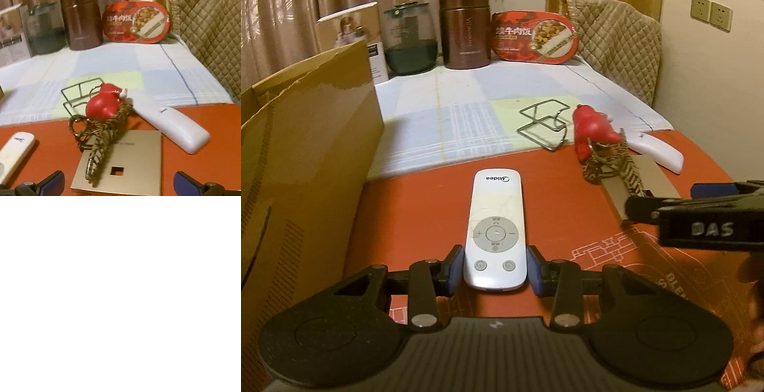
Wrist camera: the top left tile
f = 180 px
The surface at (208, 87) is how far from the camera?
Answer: 30.7 cm
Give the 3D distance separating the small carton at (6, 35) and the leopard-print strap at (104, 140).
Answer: 51.6 cm
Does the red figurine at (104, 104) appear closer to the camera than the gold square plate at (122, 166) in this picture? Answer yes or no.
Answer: no
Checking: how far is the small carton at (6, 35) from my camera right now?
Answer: 48.8 cm
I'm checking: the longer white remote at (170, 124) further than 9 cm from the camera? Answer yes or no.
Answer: yes
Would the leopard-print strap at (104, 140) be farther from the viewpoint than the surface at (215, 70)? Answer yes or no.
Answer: no
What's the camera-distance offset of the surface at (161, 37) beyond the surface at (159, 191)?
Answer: 34.8 cm
